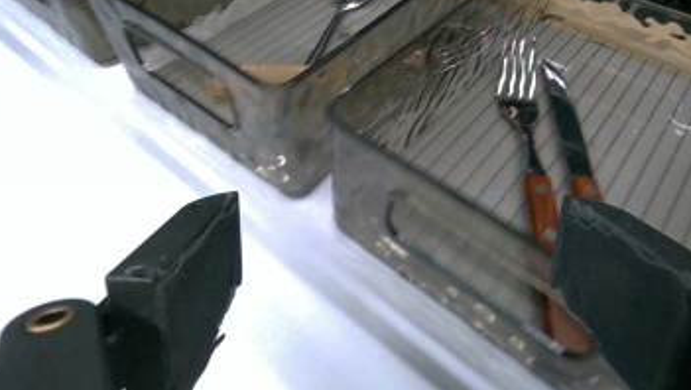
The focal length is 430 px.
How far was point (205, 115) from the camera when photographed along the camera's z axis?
225mm

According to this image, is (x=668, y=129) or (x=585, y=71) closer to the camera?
(x=668, y=129)

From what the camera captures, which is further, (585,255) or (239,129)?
(239,129)

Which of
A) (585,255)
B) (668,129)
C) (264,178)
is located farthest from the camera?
(668,129)

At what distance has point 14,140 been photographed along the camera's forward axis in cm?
25.3

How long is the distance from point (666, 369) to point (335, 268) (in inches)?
5.81

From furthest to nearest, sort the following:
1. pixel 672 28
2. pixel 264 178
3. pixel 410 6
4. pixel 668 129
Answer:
pixel 672 28, pixel 668 129, pixel 264 178, pixel 410 6

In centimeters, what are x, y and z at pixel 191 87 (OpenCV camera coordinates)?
(-10.0, -7.0, 28.0)

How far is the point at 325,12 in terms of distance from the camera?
325 millimetres

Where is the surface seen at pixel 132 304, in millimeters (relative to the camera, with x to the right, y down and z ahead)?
(-31, 16, 63)

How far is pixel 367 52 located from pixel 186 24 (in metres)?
0.18

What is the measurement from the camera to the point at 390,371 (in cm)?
17.6

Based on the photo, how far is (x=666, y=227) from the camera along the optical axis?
0.694 ft

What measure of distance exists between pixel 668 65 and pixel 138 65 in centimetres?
34.0

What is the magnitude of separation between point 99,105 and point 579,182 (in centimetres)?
28.6

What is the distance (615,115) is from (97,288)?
0.985 ft

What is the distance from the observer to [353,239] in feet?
0.69

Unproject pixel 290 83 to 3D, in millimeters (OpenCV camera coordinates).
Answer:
(-21, -43, 163)

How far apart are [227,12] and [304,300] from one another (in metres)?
0.23

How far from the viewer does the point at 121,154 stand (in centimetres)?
24.5

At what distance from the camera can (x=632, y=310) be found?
0.237 feet

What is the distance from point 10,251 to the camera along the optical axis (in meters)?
0.21
